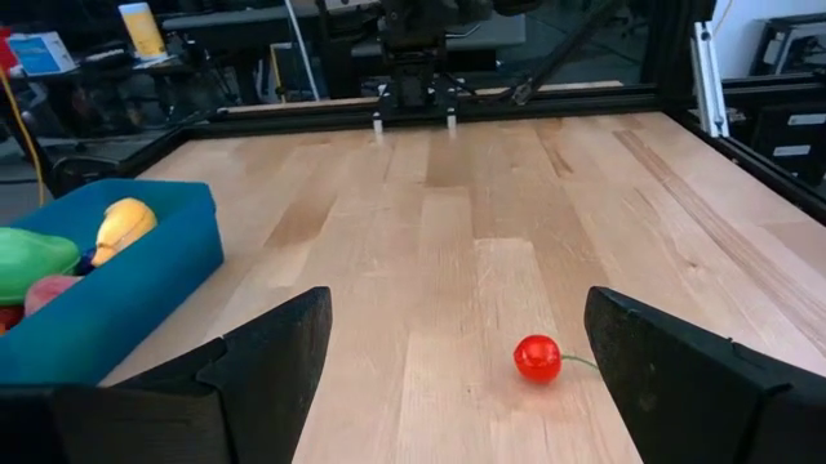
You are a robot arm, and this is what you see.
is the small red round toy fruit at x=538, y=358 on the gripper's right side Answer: Yes
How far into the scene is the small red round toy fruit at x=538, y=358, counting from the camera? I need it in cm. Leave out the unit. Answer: 22.3
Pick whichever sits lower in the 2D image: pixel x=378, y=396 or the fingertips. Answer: Pixel x=378, y=396
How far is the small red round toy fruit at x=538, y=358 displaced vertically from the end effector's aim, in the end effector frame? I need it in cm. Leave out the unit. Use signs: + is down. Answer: 8.3
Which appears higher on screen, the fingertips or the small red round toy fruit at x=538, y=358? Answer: The fingertips
